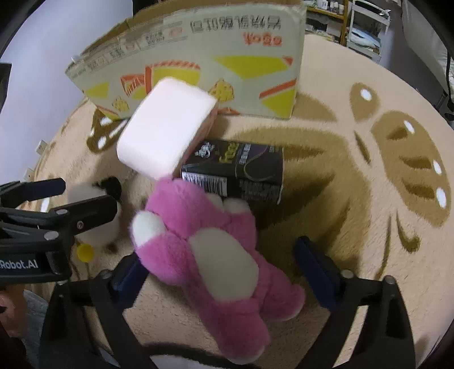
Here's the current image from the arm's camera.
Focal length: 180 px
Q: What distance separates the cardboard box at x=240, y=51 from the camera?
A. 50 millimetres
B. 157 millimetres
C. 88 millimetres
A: C.
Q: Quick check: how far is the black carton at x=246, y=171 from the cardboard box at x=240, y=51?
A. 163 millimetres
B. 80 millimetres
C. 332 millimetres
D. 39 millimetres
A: B.
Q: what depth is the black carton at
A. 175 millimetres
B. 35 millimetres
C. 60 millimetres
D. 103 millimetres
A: D.
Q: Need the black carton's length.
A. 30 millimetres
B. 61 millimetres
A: B.
